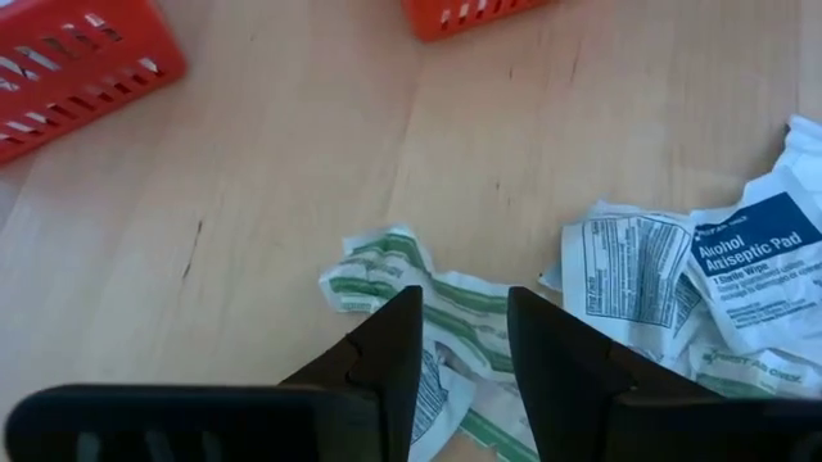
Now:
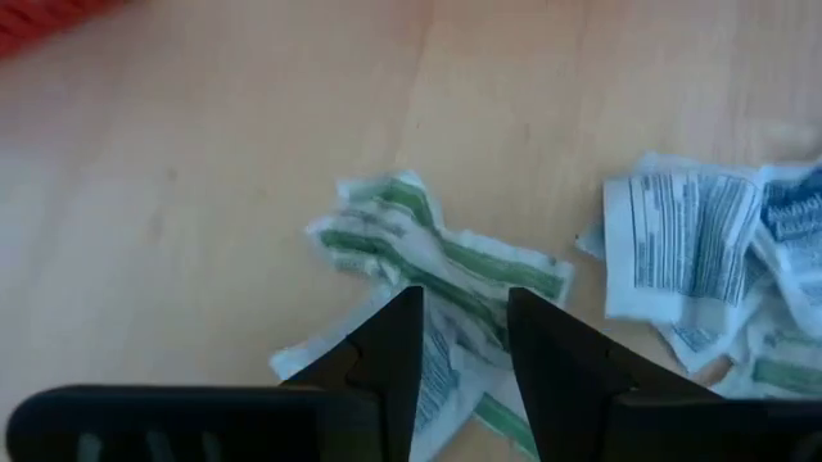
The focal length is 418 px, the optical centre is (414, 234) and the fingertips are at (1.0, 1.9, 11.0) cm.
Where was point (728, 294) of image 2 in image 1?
[664, 319]
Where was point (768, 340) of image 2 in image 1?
[706, 357]
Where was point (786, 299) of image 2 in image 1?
[717, 323]
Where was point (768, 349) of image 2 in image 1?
[706, 365]
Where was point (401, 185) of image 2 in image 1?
[395, 236]
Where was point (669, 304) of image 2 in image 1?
[617, 329]
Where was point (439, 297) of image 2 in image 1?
[431, 323]
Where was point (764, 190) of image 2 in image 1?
[695, 232]
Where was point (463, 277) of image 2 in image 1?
[451, 308]
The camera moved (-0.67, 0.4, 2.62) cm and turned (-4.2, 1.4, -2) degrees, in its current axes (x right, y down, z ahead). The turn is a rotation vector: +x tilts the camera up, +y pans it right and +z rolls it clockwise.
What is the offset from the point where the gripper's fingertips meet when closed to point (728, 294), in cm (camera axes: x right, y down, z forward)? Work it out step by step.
Match in image 1: (664, 319)
Lens distortion: small
Corrected for the turn = (664, 319) rotated by (4.2, -1.4, 2) degrees = (645, 295)
Parallax in x = 645 - 728 = -83 px
Pixels from centre = 645 - 414 = 231 px
Depth = (focal length * move right - pixels from centre * move ahead) / parallax = (418 * (-0.67) - 231 * 2.62) / (-83) = (-280.06 - 605.22) / (-83) = -885.28 / (-83) = 10.7 cm
Right of the camera ≈ 8.2 cm
Down from the camera ≈ 1.6 cm
From the fingertips = (right, down, depth) - fingertips = (8.2, 1.6, 10.7) - (1.0, 1.9, 11.0) = (7.2, -0.3, -0.3) cm
Would closing now pinch that exact spot? no
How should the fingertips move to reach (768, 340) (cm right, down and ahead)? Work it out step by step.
Match in image 1: (706, 357)
Lens distortion: small
Corrected for the turn = (706, 357) rotated by (4.2, -1.4, 2) degrees = (682, 332)
Parallax in x = 682 - 768 = -86 px
Pixels from centre = 682 - 414 = 268 px
Depth = (focal length * move right - pixels from centre * move ahead) / parallax = (418 * (-0.67) - 268 * 2.62) / (-86) = (-280.06 - 702.16) / (-86) = -982.22 / (-86) = 11.4 cm
Right of the camera = (x - centre x) * depth / focal length = (768 - 414) * 11.4 / 418 = 9.7 cm
Down from the camera = (y - centre y) * depth / focal length = (340 - 234) * 11.4 / 418 = 2.9 cm
From the fingertips = (right, down, depth) - fingertips = (9.7, 2.9, 11.4) - (1.0, 1.9, 11.0) = (8.7, 1.0, 0.4) cm
Would closing now pinch that exact spot? no
